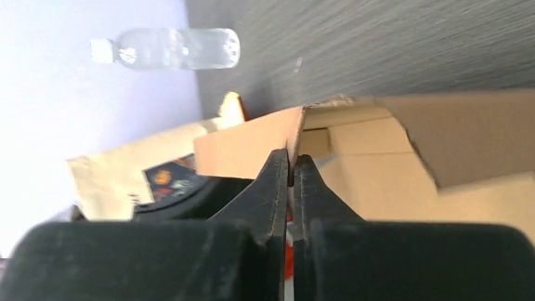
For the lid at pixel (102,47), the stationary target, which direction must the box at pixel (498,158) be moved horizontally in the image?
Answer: left
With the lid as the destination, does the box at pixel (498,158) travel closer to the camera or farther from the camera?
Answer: farther
